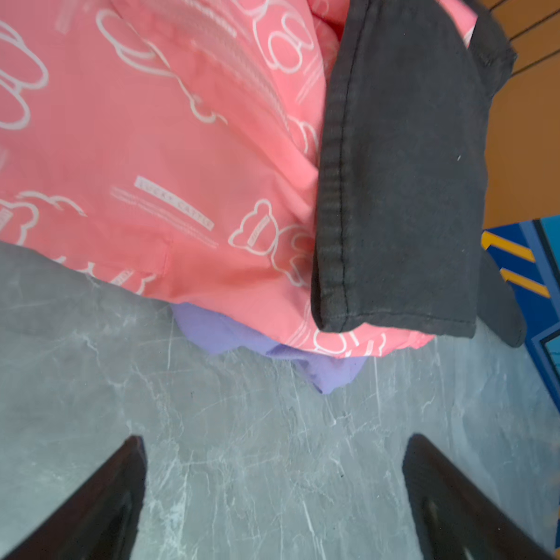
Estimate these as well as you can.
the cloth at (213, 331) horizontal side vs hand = left
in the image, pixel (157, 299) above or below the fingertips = above
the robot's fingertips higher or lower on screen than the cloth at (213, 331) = lower
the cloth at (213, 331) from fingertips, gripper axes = 0.040m left, 0.030m down, 0.101m forward
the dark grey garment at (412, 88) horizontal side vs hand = right
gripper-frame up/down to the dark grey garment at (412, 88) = 0.098m up
